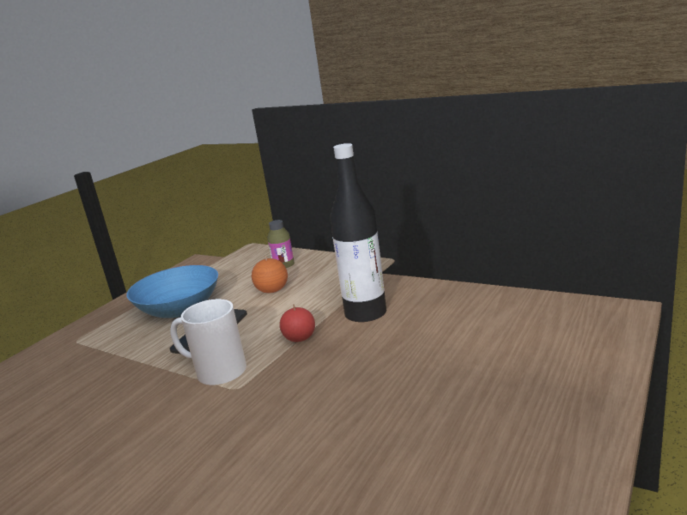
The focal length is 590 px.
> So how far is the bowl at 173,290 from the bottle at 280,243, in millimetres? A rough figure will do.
243 mm
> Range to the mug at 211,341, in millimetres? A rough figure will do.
879 mm
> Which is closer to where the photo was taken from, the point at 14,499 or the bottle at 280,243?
the point at 14,499
